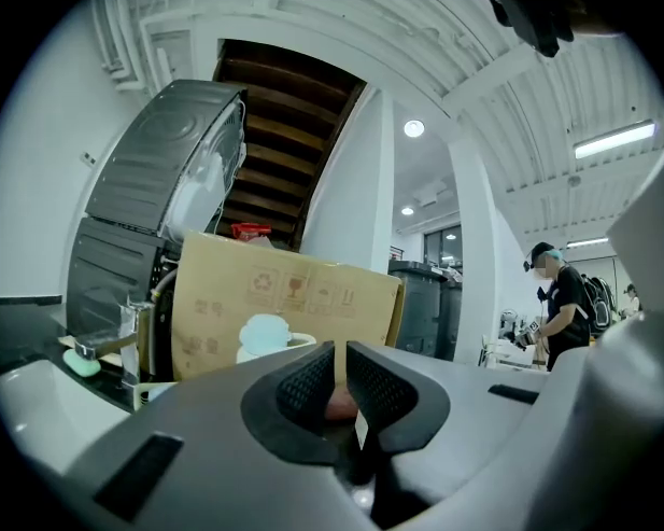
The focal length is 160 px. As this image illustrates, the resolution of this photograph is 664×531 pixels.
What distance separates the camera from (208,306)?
0.256 metres

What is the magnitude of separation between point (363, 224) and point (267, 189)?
1.473 metres

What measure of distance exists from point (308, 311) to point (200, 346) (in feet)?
0.746

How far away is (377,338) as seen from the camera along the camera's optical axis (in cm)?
40.8

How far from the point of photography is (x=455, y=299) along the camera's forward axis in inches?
48.48

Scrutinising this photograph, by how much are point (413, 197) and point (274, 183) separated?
19.894 ft

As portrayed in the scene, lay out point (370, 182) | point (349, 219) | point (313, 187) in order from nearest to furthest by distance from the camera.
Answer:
point (370, 182), point (349, 219), point (313, 187)

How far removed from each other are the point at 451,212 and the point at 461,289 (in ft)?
21.544

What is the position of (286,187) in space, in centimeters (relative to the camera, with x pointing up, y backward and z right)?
(88.5, -171.7, -52.1)

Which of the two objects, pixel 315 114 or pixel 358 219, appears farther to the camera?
pixel 315 114

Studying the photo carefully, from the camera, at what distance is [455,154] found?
3.712ft

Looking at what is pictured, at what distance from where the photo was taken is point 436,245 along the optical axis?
667.1 cm

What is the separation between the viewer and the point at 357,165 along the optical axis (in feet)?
3.386

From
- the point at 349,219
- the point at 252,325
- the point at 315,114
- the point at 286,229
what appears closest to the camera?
the point at 252,325

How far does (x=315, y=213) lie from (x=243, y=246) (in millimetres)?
1744

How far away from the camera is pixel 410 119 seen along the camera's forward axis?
9.330 ft

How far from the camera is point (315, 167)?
159.5cm

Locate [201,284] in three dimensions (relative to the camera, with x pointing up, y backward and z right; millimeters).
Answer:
(-36, -252, -238)

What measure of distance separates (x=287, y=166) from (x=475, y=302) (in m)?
2.018

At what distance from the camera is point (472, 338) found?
82.0cm

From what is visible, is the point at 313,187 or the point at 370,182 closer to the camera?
the point at 370,182

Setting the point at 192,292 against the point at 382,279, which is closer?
the point at 192,292

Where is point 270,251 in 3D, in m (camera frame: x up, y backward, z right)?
(0.027, -0.299, -0.117)
